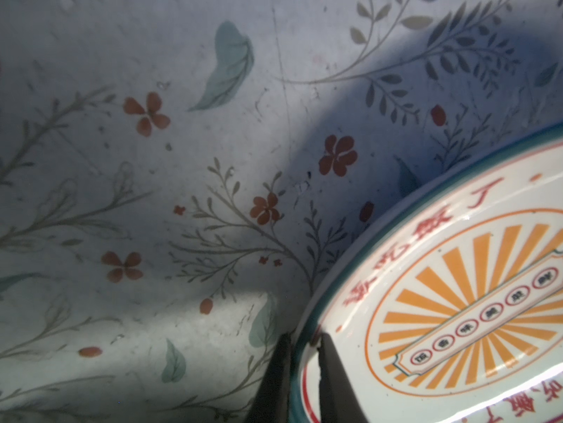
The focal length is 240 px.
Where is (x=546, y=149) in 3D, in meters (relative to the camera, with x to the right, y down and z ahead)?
(0.087, -0.019, 0.069)

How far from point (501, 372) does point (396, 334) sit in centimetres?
9.5

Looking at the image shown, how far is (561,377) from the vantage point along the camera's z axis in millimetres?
134

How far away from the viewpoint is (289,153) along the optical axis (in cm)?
9.3

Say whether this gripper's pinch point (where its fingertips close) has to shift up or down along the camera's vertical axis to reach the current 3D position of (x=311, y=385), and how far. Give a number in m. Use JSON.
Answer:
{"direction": "down", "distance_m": 0.022}

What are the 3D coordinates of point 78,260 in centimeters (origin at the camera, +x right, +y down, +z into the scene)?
(-7.4, 1.7, 9.5)

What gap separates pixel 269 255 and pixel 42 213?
7.9 cm

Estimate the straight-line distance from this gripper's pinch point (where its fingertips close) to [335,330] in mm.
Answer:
18

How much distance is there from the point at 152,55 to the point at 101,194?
0.151 feet

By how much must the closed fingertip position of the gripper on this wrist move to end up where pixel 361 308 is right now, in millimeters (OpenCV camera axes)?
(28, -10, 10)

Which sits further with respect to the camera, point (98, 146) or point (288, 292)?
point (288, 292)

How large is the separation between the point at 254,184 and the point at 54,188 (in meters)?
0.064

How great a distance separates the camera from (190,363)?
12.0 cm

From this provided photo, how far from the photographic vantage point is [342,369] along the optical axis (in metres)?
0.072

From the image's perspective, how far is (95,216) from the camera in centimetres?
9.0

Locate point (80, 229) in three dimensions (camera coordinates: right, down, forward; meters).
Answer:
(-0.070, 0.006, 0.091)

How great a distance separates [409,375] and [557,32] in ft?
0.566

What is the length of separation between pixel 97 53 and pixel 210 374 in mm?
132

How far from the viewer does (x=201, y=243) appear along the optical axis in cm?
10.0

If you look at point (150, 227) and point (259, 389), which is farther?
point (150, 227)

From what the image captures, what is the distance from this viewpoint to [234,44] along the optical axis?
0.256 feet

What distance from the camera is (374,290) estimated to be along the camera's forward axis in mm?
100

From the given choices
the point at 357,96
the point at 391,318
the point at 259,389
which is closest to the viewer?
the point at 259,389

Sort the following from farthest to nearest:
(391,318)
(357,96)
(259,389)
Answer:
(391,318) → (357,96) → (259,389)

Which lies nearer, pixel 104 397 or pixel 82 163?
pixel 82 163

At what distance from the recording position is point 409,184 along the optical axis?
0.348 ft

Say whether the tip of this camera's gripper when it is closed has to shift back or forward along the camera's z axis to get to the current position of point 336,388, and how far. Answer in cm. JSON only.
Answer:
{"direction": "back", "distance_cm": 2.8}
